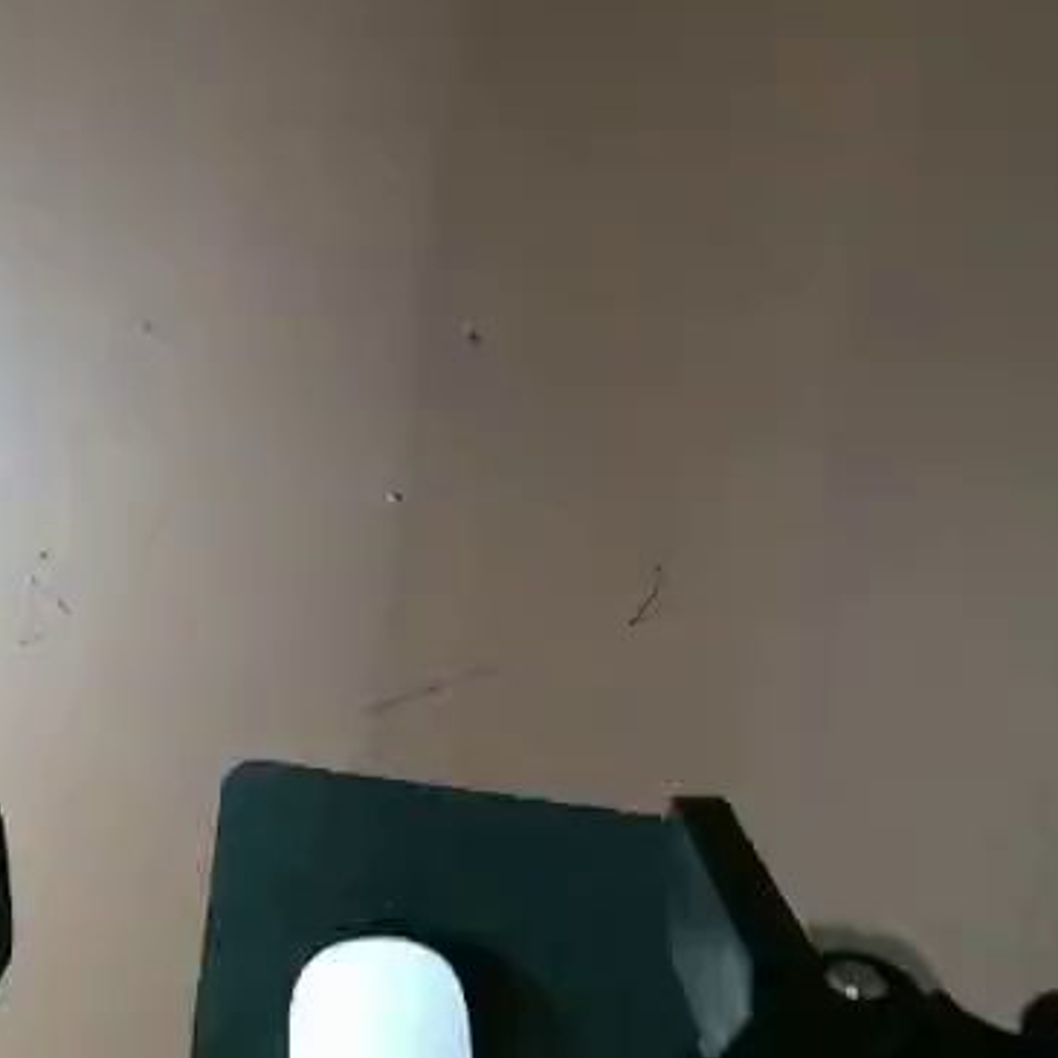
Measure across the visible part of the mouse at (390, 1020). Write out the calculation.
True size ≈ 5.6 cm
Opposite edges: (288, 1020), (468, 1020)
Apparent size = 468 - 288 = 180 px
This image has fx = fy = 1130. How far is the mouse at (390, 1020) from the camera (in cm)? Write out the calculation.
Distance from the camera = focal length * true size / apparent size = 1130 * 5.6 / 180 = 35.2 cm
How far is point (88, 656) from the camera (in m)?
0.362
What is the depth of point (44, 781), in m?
0.365
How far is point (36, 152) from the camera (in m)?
0.355
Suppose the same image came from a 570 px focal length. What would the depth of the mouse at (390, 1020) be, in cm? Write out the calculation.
Distance from the camera = focal length * true size / apparent size = 570 * 5.6 / 180 = 17.7 cm
